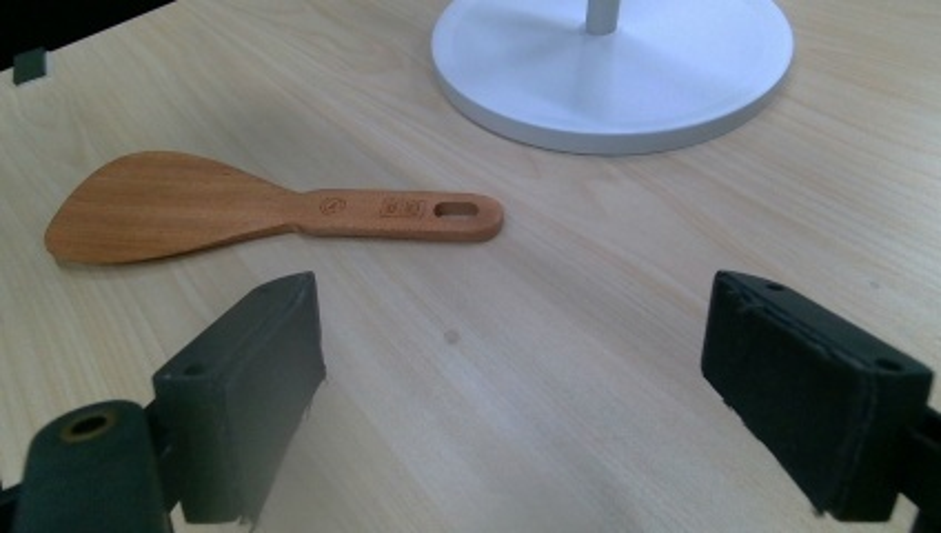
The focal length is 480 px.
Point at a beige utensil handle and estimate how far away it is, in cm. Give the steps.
Location: (422, 216)
Endpoints: (301, 210), (502, 219)
Size in pixels = sqrt((502 - 301)^2 + (219 - 210)^2) = 201 px
Physical size: about 9.4 cm
Distance = focal length * physical size / size in pixels = 480 * 9.4 / 201 = 22.4 cm
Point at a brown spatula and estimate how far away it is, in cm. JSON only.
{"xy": [165, 205], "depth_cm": 23.9}
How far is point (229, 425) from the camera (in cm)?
6.4
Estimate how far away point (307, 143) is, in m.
0.268
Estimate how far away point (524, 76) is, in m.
0.269
